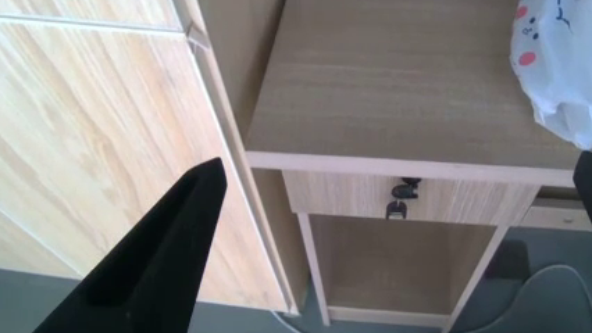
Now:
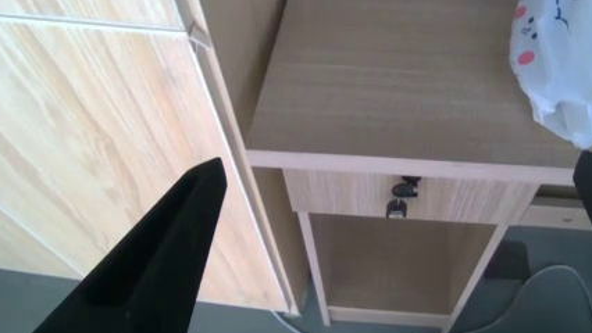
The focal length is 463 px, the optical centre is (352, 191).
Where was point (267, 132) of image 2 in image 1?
[266, 133]
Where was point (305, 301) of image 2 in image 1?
[304, 301]
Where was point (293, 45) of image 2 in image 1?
[293, 45]
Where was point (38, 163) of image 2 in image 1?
[36, 163]
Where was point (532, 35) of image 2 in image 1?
[534, 35]
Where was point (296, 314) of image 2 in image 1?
[296, 314]
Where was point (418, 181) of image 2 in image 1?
[419, 182]
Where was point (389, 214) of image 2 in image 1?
[389, 215]
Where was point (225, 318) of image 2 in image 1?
[225, 318]
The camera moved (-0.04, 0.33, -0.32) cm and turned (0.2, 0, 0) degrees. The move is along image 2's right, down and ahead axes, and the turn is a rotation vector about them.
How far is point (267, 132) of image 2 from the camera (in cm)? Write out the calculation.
Match in image 1: (266, 133)
Lens distortion: small
Corrected for the turn = (266, 133) rotated by (-0.2, 0, 0) degrees = (266, 135)
Disparity in y = 135 − 132 = 3 px, too small to triangulate
Depth ≈ 48.6 cm
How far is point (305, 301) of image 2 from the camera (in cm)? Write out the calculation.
Match in image 1: (304, 301)
Lens distortion: small
Corrected for the turn = (304, 301) rotated by (-0.2, 0, 0) degrees = (304, 303)
Disparity in y = 303 − 301 = 2 px, too small to triangulate
Depth ≈ 112.2 cm
